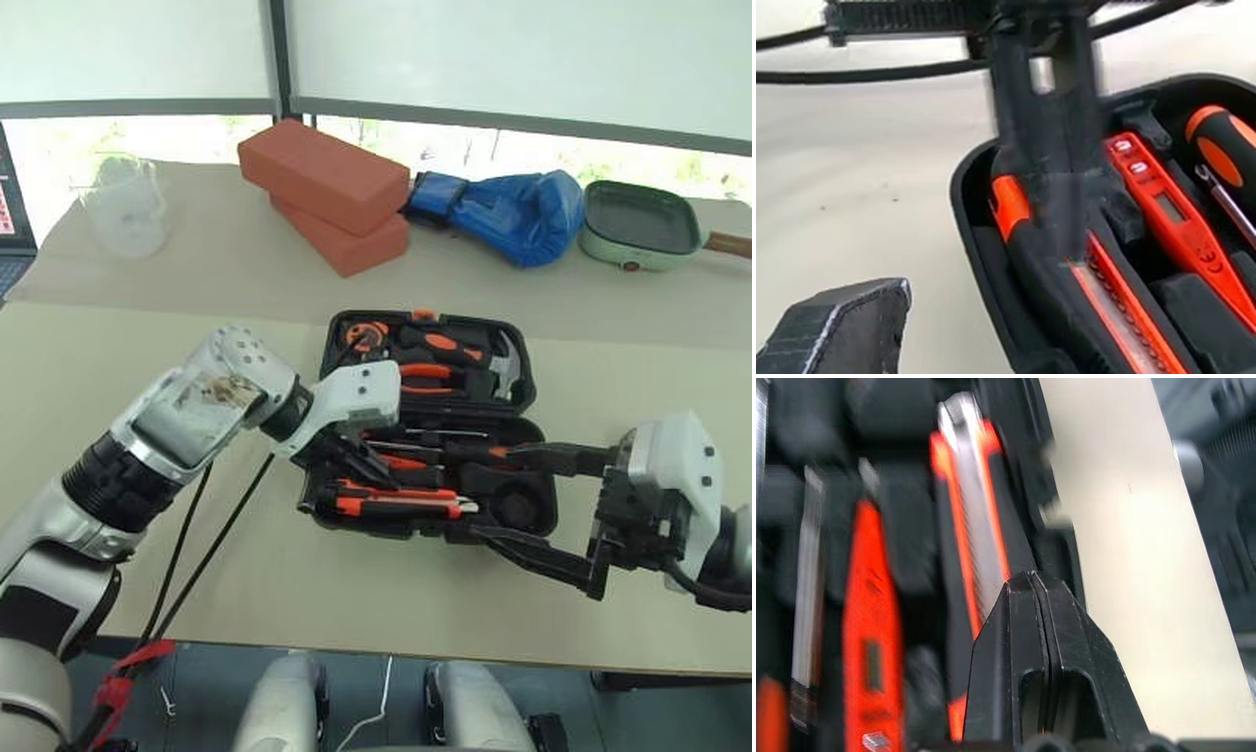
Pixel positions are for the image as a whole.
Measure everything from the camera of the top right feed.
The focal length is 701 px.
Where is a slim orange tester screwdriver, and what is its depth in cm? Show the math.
Position in the image: (1171, 222)
Edges: (1186, 271), (1222, 248)
Size in the image = √((1222 − 1186)² + (271 − 248)²) = 43 px
Real size ≈ 1.5 cm
Distance = focal length × real size ÷ size in the image = 701 × 1.5 ÷ 43 = 24.5 cm
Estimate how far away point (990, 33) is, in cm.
19.8
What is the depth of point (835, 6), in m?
0.200
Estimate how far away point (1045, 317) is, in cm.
22.4
